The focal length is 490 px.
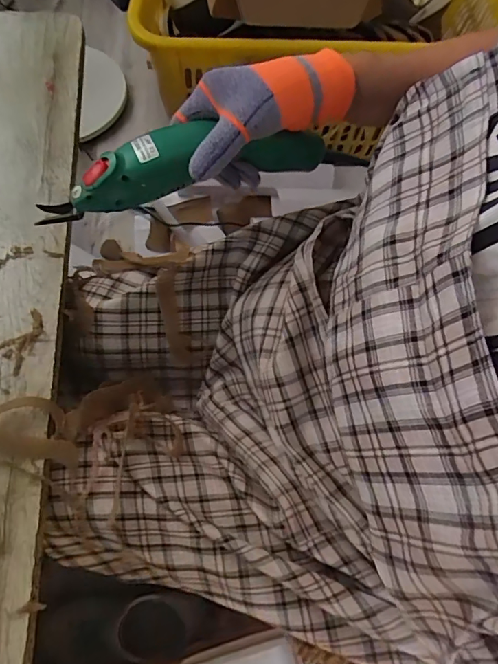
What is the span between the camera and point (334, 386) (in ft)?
0.96

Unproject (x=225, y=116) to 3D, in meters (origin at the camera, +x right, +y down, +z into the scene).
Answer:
(-0.018, -0.161, 0.351)

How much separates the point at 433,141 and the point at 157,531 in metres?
0.34

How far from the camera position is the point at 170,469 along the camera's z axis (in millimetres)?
402

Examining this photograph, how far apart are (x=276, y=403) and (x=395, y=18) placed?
1007mm

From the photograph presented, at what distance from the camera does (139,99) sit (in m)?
1.22

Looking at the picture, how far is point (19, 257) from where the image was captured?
0.45m

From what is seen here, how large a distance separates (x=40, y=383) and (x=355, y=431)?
274 millimetres

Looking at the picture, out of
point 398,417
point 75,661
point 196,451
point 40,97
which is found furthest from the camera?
point 75,661

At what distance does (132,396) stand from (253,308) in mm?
147

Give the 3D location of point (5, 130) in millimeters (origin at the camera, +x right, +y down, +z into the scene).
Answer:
(-272, -225, 511)

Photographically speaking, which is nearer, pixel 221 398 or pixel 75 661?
pixel 221 398

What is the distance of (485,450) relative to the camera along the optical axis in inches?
7.87

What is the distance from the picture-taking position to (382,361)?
248 millimetres

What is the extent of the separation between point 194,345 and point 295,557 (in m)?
0.20

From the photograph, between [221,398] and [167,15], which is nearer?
[221,398]

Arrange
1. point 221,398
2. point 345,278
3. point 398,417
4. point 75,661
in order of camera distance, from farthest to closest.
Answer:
point 75,661
point 221,398
point 345,278
point 398,417

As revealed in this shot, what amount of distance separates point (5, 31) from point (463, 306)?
0.64 metres

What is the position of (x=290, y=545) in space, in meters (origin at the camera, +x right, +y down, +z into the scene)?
(0.030, 0.157, 0.381)

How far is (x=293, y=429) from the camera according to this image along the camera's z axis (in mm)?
364

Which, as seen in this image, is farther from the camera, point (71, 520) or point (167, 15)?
point (167, 15)

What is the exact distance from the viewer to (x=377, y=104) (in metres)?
0.39

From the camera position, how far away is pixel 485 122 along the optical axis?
0.793 feet
